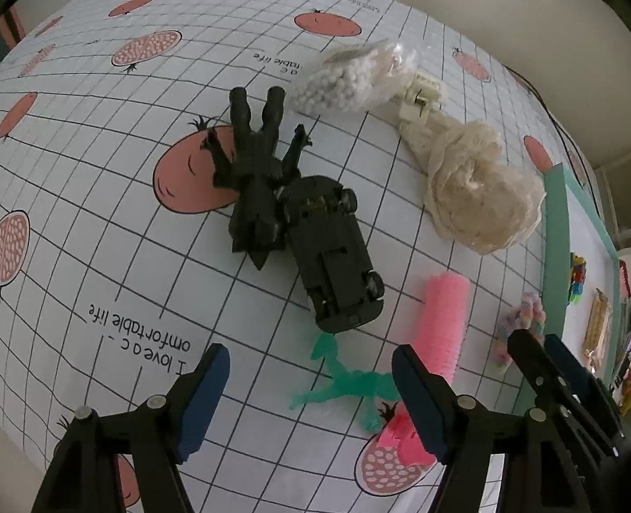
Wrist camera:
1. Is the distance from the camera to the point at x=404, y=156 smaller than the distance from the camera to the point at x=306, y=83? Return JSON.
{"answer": false}
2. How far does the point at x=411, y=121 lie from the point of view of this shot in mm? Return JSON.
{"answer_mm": 172}
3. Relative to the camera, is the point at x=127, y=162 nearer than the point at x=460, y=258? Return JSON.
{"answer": true}
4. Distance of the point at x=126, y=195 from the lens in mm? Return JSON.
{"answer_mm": 133}
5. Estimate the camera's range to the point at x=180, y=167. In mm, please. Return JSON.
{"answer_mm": 143}
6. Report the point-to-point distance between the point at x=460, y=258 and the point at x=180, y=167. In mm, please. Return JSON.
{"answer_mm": 189}
